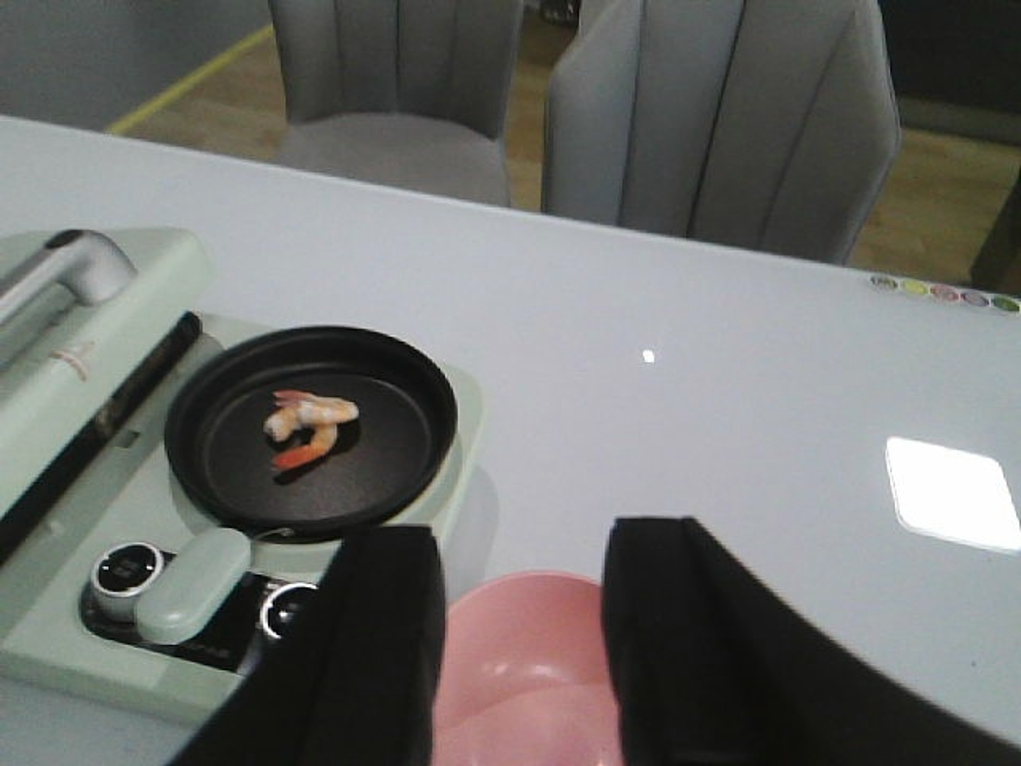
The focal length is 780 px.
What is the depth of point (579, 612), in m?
0.409
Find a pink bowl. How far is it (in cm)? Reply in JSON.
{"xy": [527, 693], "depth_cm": 40.7}
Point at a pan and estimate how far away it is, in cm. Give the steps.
Position in the image: (385, 458)
Edge pixels: (165, 433), (453, 433)
Span in the image = 453 - 165 = 288 px
True span ≈ 16.1 cm
Depth = focal length × true span / span in the image = 780 × 16.1 / 288 = 43.6 cm
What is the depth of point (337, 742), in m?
0.070
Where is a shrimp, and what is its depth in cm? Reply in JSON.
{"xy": [299, 410], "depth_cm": 46.9}
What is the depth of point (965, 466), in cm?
58.4
